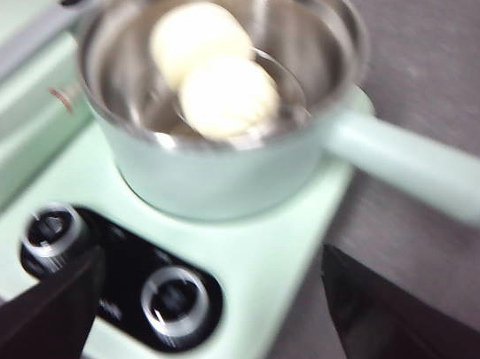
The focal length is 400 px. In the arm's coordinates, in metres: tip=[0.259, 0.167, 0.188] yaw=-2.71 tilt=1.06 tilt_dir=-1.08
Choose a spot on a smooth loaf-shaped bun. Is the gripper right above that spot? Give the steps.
Smooth loaf-shaped bun: at (193, 32)
Where the gripper would land: (235, 353)
Error right in the picture: about -0.016 m
Error up in the picture: about 0.164 m
Picture right, in the arm's axes = (cos(yaw), sin(yaw)) = (cos(-2.71), sin(-2.71)) = (-0.908, -0.418)
Picture up, in the arm's axes = (-sin(yaw), cos(yaw)) = (0.418, -0.908)
Move = error right * picture right + error up * picture up = -0.016 * (-0.908, -0.418) + 0.164 * (0.418, -0.908) = (0.083, -0.142) m
Target = tip + move = (0.259, 0.167) + (0.083, -0.142) = (0.342, 0.025) m
Length of the move = sqrt(0.083^2 + (-0.142)^2) = 0.164 m
Lined up (within 0.02 m)? 0.164 >= 0.02, so no
